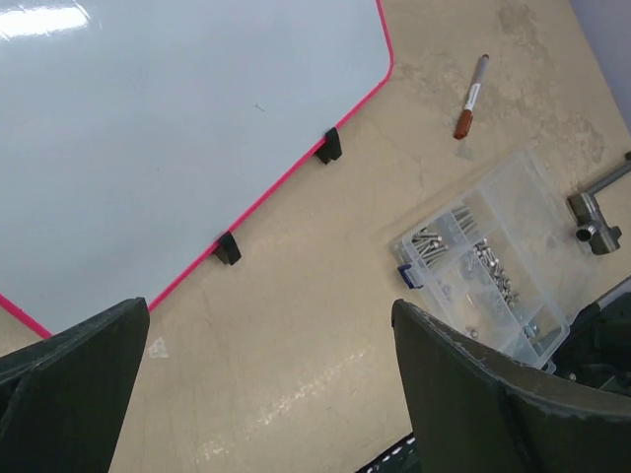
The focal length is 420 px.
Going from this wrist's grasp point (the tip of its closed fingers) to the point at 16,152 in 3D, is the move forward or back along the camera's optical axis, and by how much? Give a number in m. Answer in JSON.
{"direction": "forward", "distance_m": 0.089}

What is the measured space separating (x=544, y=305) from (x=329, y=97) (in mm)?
342

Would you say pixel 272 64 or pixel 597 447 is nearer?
pixel 597 447

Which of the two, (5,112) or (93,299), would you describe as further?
(93,299)

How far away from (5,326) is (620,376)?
633mm

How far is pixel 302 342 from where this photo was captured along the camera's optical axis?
39.6cm

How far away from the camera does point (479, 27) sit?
597 mm

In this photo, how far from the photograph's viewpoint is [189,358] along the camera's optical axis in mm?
350

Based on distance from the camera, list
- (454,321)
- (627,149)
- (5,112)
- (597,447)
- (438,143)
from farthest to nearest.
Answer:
(627,149) → (438,143) → (454,321) → (5,112) → (597,447)

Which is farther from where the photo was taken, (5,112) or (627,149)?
(627,149)

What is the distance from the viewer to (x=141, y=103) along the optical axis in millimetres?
283

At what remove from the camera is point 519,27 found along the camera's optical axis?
0.634m

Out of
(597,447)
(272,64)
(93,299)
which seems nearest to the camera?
(597,447)

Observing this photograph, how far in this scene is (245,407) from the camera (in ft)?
1.187

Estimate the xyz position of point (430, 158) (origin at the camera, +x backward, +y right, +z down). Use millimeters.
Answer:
(-509, 135, -92)

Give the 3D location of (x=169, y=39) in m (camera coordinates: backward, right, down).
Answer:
(-0.287, -0.102, -0.136)

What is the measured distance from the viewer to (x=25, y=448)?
0.243 feet

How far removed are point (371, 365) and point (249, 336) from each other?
0.128 meters

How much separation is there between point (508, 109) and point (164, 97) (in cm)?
47.4

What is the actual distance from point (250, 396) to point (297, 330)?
72 millimetres

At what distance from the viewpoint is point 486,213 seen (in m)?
0.518

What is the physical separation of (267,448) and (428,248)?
257 mm

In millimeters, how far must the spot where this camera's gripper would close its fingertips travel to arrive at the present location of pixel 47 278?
197

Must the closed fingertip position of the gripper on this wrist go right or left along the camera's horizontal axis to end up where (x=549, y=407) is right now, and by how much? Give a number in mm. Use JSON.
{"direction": "right", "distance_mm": 51}

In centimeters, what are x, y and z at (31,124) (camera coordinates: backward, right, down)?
(-23.9, -16.8, -6.6)

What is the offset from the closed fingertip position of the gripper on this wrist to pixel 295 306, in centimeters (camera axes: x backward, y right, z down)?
(-25.3, -0.3, 4.1)

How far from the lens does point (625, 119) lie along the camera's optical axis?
0.707 metres
